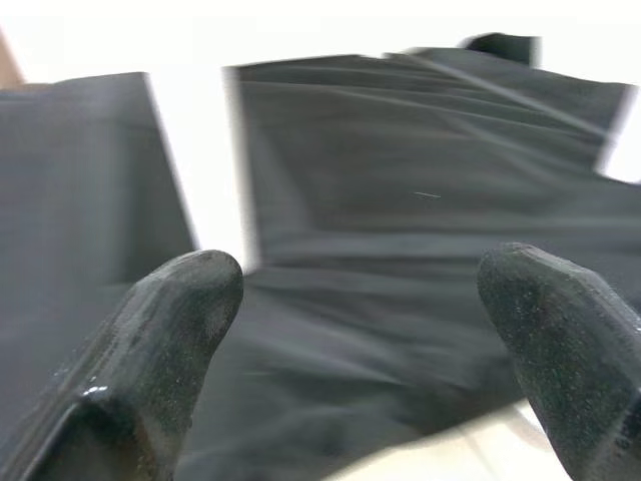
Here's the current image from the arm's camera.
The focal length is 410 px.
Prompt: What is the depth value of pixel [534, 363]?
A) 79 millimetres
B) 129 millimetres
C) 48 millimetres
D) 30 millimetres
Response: A

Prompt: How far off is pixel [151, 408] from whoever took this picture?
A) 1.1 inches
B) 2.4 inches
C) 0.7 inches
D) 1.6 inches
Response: B

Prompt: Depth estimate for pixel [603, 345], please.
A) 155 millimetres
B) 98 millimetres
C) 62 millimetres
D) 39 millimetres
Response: C

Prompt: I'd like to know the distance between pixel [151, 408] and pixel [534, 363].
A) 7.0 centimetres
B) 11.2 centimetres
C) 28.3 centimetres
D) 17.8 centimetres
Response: A

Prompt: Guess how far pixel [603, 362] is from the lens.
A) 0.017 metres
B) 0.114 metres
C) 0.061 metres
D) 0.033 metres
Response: C

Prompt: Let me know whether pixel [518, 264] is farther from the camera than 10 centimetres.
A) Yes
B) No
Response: B

